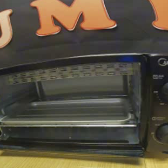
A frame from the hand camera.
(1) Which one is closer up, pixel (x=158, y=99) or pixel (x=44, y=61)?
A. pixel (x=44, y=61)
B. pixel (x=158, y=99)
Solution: B.
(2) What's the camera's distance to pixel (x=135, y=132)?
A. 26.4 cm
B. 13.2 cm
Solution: A.
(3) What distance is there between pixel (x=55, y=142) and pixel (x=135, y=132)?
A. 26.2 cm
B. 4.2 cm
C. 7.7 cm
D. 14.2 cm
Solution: D.
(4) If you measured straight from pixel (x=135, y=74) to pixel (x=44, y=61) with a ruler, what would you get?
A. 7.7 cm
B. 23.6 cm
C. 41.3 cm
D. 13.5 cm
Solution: D.
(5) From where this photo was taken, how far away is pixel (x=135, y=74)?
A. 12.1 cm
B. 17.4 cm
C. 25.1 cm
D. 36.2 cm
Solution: C.
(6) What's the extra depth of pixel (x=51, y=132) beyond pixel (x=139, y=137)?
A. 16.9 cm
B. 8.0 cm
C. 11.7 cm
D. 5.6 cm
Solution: D.
